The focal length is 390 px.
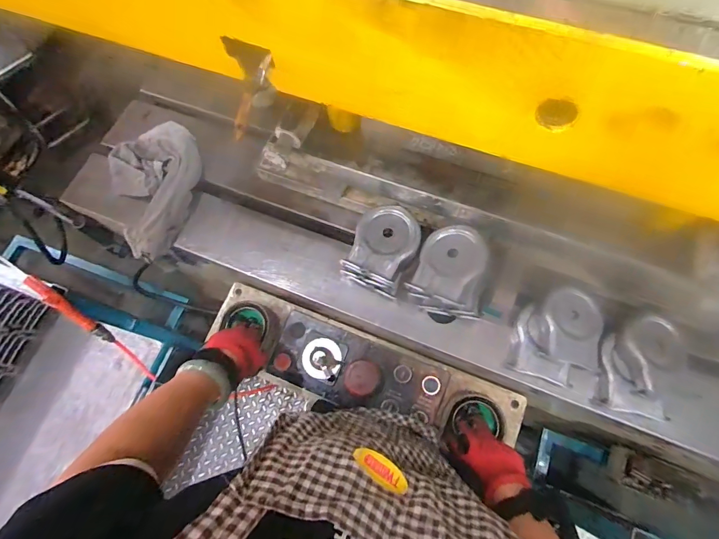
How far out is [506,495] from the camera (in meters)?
0.454

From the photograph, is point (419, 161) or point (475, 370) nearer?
point (419, 161)

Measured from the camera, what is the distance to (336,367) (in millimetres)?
672

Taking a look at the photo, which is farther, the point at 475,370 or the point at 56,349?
the point at 56,349

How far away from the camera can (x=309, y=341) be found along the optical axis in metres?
0.683

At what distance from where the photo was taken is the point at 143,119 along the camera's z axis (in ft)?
2.541

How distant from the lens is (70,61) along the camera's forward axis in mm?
1727

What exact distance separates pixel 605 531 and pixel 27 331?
1.357 m

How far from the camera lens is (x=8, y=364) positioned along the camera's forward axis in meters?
0.973

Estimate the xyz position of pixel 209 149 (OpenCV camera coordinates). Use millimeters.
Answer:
(-307, -245, 799)

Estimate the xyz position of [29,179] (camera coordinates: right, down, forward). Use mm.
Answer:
(-1546, -424, 1834)

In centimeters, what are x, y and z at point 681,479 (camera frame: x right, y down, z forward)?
(65.4, 42.6, 79.3)

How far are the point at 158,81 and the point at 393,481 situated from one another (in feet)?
2.744

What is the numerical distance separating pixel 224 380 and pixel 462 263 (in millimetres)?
366

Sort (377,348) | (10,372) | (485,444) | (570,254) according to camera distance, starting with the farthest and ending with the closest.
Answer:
(10,372)
(377,348)
(570,254)
(485,444)

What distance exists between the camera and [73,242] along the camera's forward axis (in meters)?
1.418

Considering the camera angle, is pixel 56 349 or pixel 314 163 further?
pixel 56 349

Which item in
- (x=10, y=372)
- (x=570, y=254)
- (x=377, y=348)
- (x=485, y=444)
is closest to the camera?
(x=485, y=444)

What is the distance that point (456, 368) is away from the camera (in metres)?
0.648

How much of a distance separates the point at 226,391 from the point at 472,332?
375mm

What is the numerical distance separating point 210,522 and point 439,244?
0.455 m

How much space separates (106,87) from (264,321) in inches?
73.23

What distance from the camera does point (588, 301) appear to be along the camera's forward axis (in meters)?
0.592
